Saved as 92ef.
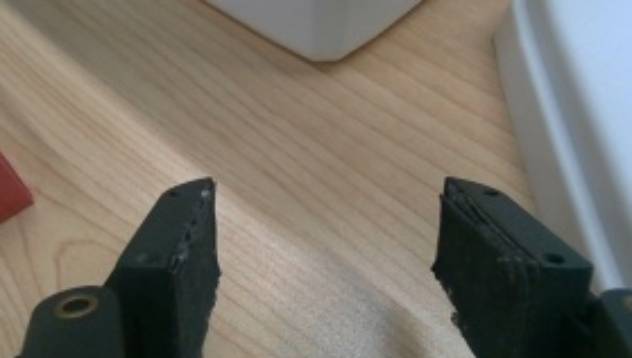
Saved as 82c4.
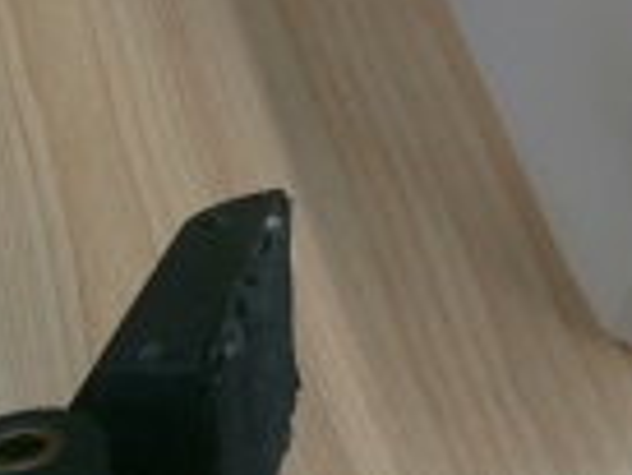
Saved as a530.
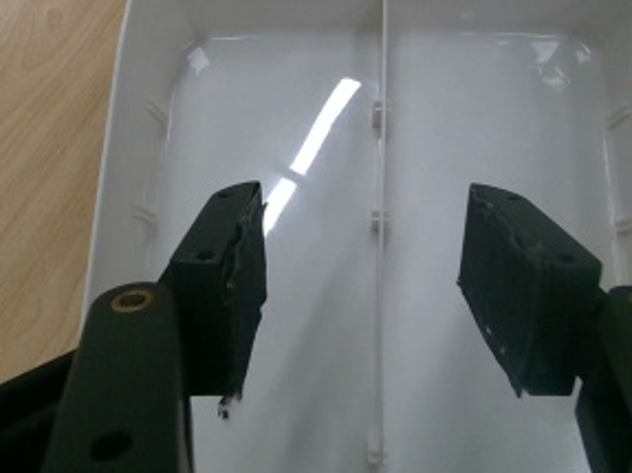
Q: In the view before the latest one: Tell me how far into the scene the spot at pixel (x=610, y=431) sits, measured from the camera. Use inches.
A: 8.5 in
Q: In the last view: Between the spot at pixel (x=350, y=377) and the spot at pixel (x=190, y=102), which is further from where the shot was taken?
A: The spot at pixel (x=190, y=102)
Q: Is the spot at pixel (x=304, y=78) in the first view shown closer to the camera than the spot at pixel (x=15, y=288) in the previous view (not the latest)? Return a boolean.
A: True
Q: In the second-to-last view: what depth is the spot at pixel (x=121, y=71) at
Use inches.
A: 10.4 in
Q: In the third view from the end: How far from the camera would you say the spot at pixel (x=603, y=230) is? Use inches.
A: 4.8 in
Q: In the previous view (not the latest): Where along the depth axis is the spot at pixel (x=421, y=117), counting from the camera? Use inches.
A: 9.9 in
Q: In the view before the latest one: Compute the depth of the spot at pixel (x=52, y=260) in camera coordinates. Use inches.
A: 9.6 in
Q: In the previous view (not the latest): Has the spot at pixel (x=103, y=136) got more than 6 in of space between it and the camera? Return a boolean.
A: True
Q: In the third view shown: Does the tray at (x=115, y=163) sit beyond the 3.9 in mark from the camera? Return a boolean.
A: True
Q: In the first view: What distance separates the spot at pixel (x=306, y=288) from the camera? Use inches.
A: 5.1 in
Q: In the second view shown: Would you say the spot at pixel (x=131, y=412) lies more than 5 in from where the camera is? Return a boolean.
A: False
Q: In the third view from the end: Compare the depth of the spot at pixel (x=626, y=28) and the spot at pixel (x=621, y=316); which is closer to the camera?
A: The spot at pixel (x=621, y=316)
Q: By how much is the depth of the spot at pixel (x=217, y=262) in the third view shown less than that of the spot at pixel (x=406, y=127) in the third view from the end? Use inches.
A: 3.3 in
